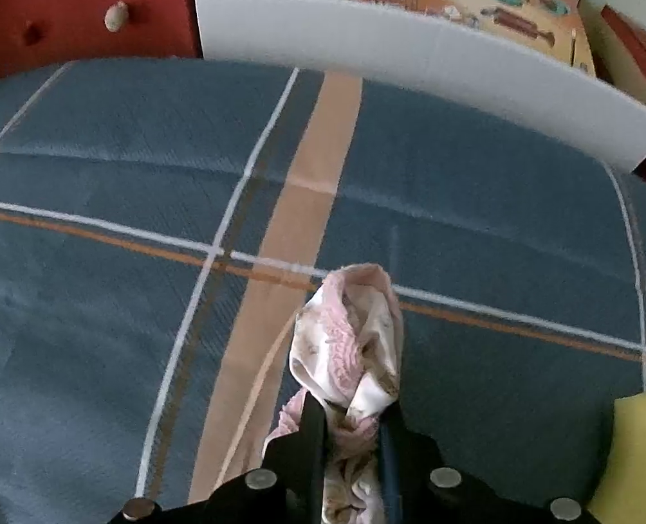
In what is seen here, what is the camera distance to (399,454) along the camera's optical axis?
3.31 inches

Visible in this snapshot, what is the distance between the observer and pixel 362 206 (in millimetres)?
195

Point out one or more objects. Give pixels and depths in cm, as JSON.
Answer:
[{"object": "blue plaid bed cover", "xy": [58, 312], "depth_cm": 15.5}]

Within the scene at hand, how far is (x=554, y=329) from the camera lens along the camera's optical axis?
0.562ft

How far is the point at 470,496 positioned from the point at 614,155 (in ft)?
1.137

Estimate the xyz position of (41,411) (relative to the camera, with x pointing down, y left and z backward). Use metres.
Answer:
(0.061, 0.126, -0.132)

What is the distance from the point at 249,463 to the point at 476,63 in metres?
0.292

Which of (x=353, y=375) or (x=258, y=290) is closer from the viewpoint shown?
(x=353, y=375)

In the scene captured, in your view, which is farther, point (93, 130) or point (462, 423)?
point (93, 130)

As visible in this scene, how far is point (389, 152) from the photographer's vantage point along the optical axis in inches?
8.50

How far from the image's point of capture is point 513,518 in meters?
0.061

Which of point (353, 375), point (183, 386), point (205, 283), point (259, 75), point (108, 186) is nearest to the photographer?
point (353, 375)

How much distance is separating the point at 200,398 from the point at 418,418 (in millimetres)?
89

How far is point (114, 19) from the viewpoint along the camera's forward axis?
0.873 feet

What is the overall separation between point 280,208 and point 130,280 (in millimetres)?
79

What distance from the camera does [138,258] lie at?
172mm

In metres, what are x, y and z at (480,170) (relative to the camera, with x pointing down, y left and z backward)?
(-0.056, -0.092, -0.217)

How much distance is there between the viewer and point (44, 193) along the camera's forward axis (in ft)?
0.609
